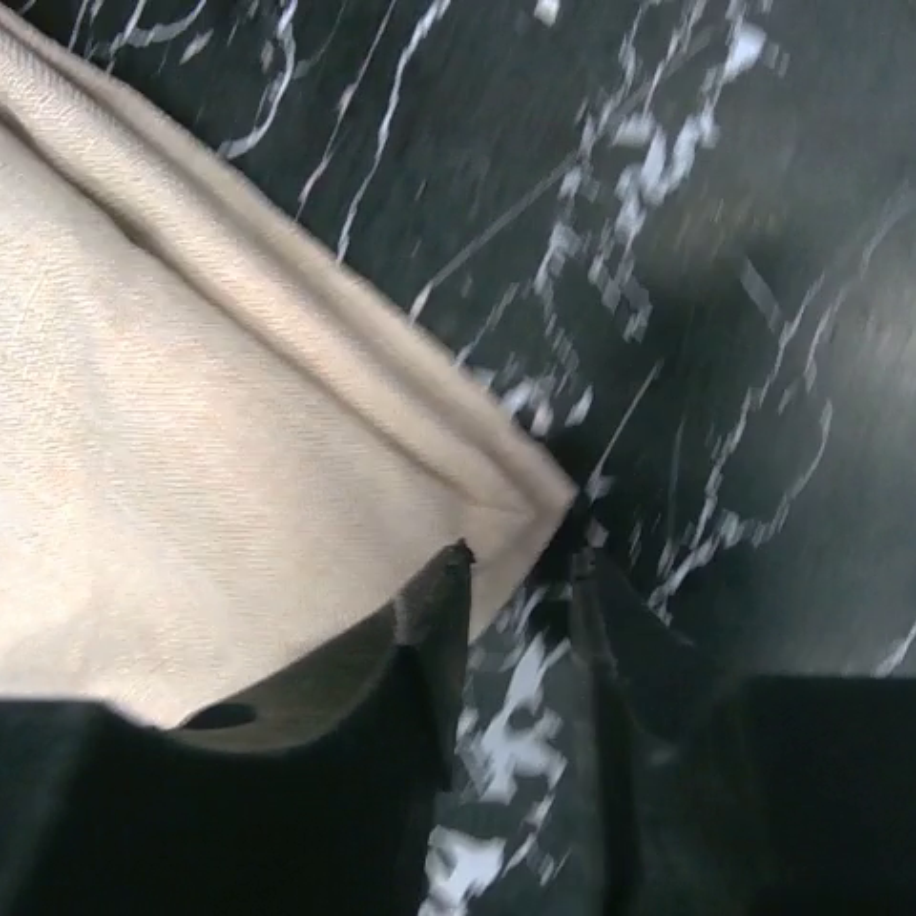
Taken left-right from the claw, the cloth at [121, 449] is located 9 centimeters left.
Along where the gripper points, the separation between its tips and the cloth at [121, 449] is 4 centimeters.
